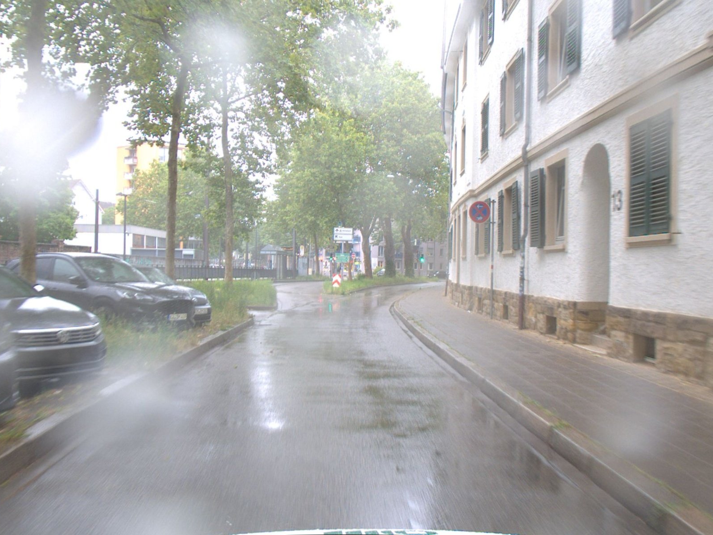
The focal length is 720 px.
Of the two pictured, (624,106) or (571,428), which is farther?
(624,106)

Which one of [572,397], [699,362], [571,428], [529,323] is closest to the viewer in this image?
[571,428]

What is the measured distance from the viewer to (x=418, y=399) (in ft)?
25.8

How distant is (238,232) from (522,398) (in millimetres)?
24965

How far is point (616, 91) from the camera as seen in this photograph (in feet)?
36.7

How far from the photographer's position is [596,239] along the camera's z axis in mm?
12583

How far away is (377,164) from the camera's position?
63.9 metres

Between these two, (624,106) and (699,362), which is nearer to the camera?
(699,362)

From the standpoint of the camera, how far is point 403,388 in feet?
27.8

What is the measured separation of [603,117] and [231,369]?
7.05 m

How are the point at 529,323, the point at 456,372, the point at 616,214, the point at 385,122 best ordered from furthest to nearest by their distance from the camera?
the point at 385,122 → the point at 529,323 → the point at 616,214 → the point at 456,372

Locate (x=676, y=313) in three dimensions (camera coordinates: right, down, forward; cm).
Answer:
(402, 55, 914)

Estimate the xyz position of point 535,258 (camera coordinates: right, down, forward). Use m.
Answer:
(3.89, -0.18, 15.69)

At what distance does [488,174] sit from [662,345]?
12.9m

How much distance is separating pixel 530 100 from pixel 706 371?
8.91 metres

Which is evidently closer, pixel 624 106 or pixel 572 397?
pixel 572 397

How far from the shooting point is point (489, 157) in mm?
21735

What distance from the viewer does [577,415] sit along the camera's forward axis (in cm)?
656

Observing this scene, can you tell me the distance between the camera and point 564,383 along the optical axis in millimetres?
8149

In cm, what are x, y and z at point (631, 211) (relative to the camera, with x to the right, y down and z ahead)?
(403, -78, 1063)

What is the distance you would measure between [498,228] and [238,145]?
54.2 ft

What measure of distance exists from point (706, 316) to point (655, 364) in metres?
1.37

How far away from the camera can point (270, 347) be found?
12.8 meters
